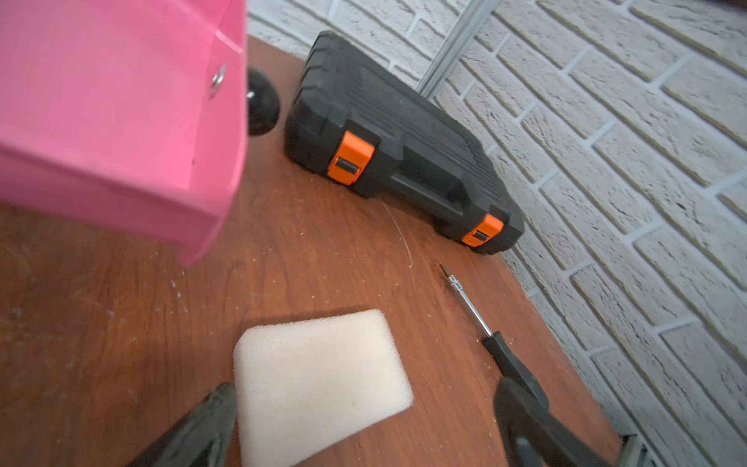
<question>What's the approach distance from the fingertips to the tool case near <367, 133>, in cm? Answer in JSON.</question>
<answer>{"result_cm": 24}</answer>
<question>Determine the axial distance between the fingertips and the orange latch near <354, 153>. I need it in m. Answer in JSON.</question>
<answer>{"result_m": 0.24}</answer>
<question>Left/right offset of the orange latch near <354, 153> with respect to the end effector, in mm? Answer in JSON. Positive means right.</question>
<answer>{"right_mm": -15}</answer>
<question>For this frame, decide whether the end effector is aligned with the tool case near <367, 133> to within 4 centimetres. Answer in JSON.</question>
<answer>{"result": false}</answer>
